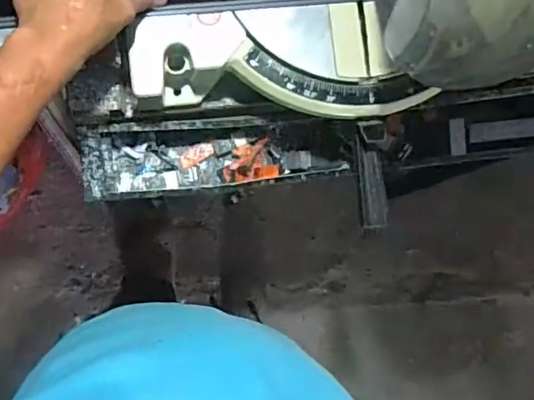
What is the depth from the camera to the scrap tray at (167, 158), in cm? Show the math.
Opposite edges: (81, 163), (350, 147)
True size parallel to the image plane ≈ 30.2 cm
Apparent size = √((350 - 81)² + (163 - 147)²) = 269 px
Focal length ≈ 530 px
Distance = focal length · true size / apparent size = 530 · 30.2 / 269 = 59.5 cm
